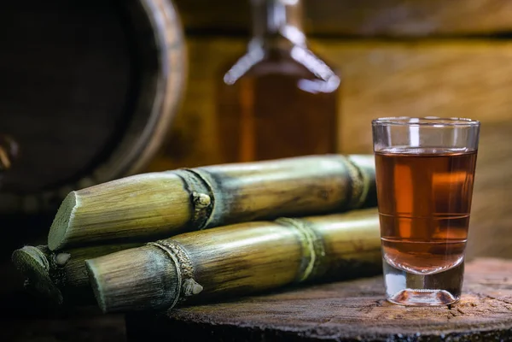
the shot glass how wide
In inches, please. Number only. 1.5
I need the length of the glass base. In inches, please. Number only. 1.3
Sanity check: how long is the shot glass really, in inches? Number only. 3.1
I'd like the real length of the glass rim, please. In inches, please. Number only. 1.9
